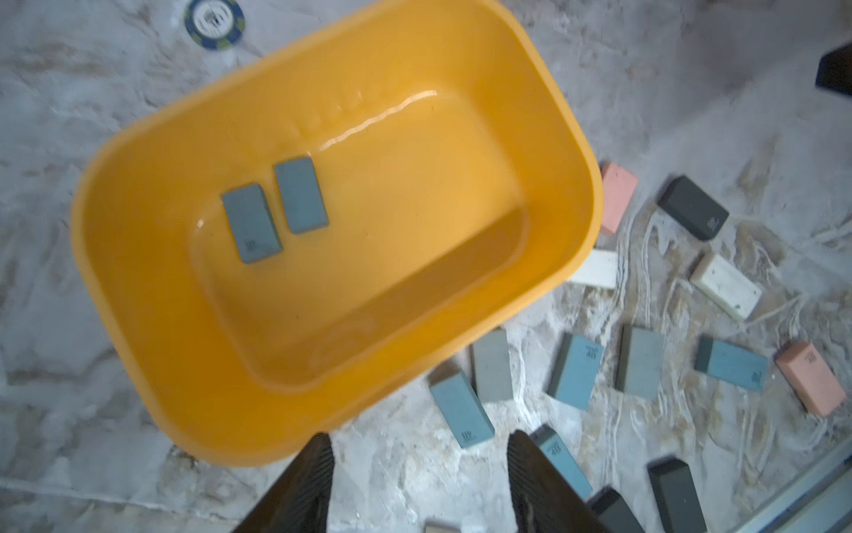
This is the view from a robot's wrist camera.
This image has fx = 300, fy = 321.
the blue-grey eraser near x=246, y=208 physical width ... 25mm.
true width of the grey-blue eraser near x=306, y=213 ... 24mm.
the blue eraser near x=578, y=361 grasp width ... 28mm.
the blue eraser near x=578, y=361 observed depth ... 204mm.
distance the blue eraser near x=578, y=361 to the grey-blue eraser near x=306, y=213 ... 204mm.
